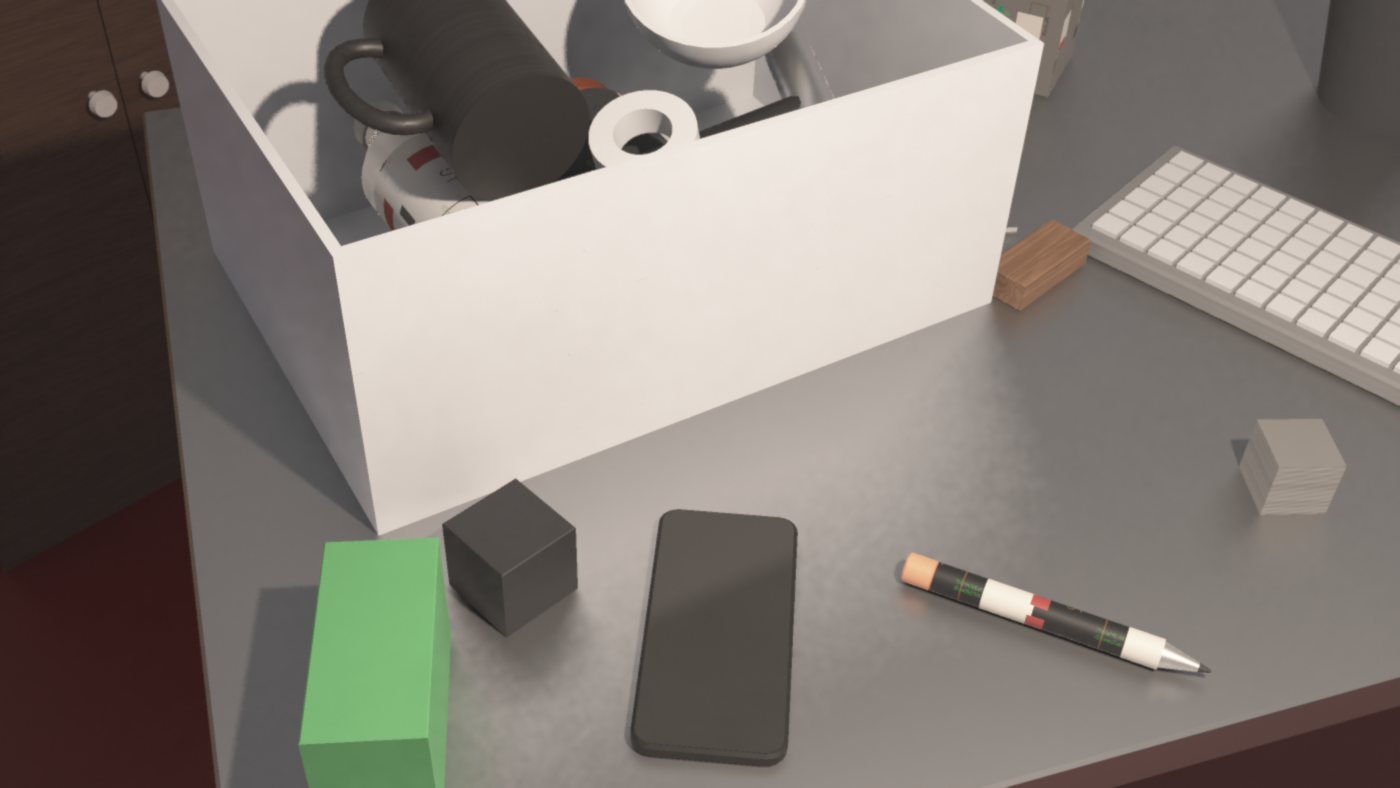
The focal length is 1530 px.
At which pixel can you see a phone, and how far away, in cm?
[718, 640], 69.5 cm

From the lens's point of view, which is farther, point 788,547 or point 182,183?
point 182,183

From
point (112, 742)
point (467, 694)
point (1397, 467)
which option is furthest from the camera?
point (112, 742)

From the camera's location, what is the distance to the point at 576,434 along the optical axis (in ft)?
2.55

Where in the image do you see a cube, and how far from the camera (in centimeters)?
[1292, 466], 75.3 centimeters

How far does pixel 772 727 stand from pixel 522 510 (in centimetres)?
15.1

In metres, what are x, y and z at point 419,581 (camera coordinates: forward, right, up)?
(0.638, -0.117, -0.078)

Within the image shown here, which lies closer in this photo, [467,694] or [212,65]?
[467,694]

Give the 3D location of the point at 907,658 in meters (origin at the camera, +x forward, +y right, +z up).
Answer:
(0.701, 0.095, -0.121)

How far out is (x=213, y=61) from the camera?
2.437 ft

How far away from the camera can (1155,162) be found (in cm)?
98.6

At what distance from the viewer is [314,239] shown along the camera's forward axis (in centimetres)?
65.2

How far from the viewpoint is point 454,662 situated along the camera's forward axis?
27.21 inches

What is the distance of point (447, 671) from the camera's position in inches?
26.65

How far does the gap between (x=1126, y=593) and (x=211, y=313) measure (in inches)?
20.42

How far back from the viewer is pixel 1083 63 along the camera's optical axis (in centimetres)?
110.3

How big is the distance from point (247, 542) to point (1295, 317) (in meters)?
0.58

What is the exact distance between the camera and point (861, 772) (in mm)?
655

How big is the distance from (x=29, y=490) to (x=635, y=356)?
1.30 meters
